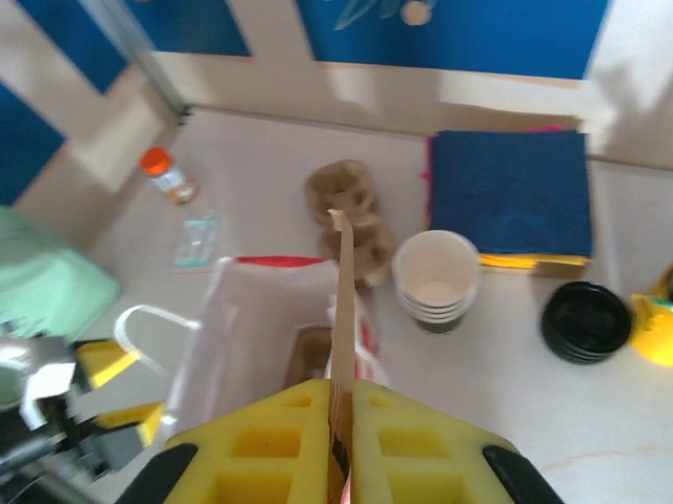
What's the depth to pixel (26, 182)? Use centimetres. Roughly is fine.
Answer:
72 centimetres
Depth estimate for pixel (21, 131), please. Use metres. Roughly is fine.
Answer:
0.70 metres
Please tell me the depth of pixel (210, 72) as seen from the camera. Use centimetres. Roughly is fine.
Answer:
84 centimetres
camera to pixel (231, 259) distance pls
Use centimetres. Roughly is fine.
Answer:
39 centimetres
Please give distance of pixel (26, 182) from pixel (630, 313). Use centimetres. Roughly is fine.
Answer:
94 centimetres
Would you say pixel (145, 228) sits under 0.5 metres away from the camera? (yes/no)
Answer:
no
